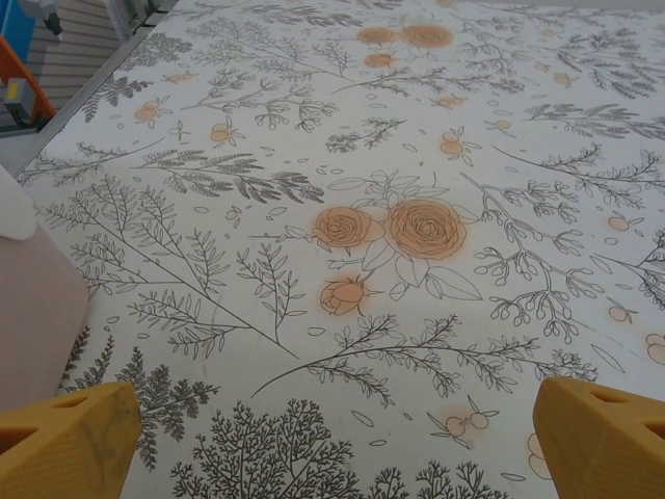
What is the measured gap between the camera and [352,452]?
14.2 centimetres

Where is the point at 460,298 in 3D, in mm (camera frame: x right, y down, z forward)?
(58, 22, 179)

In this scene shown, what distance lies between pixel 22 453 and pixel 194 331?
0.105 meters

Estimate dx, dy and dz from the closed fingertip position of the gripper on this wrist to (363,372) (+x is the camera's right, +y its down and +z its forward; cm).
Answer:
(1.2, 1.3, 6.6)

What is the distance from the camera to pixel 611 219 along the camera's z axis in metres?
0.204

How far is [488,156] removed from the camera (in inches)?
9.25

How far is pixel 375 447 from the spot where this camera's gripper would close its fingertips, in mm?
62

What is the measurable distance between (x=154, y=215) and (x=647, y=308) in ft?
0.772

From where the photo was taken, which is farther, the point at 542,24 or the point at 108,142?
the point at 542,24

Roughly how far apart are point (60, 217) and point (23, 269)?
0.090m

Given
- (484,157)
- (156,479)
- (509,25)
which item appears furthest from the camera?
(509,25)

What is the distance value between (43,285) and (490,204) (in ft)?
0.663

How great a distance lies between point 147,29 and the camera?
376 mm

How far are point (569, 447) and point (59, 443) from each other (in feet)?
0.314

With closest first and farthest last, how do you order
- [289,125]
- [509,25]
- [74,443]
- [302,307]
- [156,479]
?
[74,443], [156,479], [302,307], [289,125], [509,25]

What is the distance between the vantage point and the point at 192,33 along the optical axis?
1.100 ft

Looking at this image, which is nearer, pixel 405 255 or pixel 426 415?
pixel 426 415

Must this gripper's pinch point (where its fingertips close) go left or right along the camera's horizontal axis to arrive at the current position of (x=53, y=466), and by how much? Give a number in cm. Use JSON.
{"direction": "left", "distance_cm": 4.7}

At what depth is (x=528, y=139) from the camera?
0.799 ft

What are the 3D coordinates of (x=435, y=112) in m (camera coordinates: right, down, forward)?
(0.069, -0.088, 0.261)

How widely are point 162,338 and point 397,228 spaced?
0.390ft

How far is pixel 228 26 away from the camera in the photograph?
34.2cm

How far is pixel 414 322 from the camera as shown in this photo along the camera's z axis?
6.77 inches

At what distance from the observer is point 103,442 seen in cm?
8.1

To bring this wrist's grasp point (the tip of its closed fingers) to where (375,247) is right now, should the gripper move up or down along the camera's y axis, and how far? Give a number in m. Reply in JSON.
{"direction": "up", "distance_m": 0.036}

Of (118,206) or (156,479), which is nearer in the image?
(156,479)

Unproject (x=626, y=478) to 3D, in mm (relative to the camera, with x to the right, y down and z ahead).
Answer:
(49, 38, 67)
